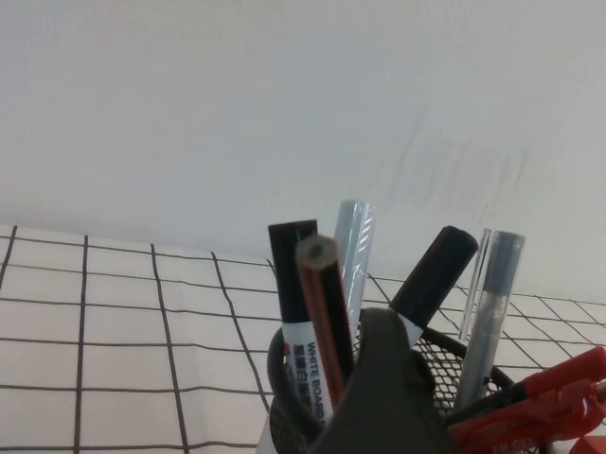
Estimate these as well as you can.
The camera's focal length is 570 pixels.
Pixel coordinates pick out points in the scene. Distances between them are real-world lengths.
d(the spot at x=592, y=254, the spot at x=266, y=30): 40.5 cm
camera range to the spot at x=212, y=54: 41.8 cm
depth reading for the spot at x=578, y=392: 16.6 cm
